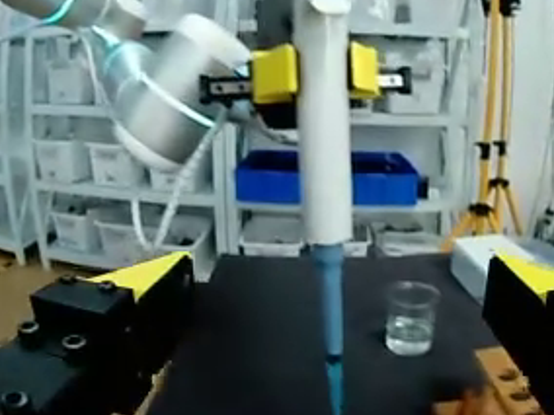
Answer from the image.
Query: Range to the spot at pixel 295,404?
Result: It's roughly 0.42 meters from the lens.
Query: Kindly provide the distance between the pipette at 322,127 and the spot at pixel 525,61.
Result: Somewhere around 2.61 meters.
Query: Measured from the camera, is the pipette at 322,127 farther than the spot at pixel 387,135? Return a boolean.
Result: False
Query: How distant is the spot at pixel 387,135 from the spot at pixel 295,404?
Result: About 2.12 meters.
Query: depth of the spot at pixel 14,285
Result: 1.99 meters.
